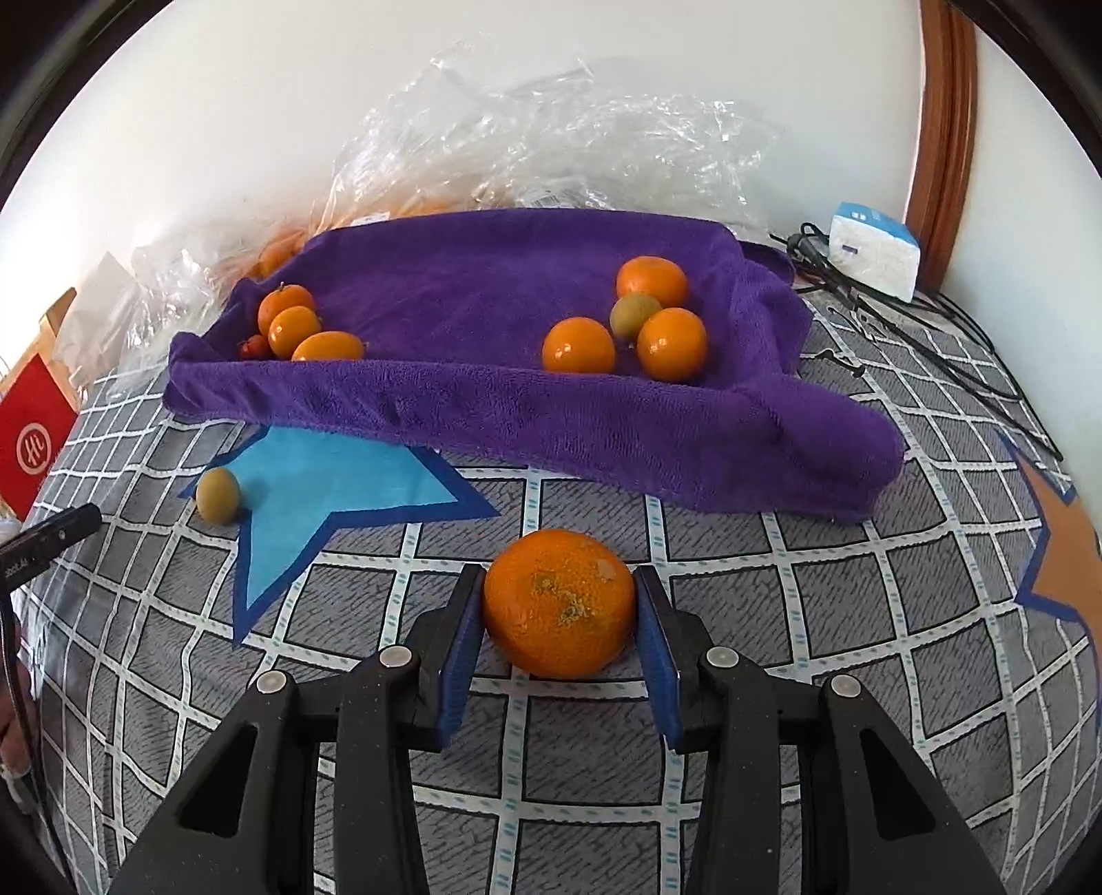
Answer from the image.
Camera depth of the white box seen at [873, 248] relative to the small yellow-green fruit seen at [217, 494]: farther.
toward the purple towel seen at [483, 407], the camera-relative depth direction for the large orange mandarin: farther
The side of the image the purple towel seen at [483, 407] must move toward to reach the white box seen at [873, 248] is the right.
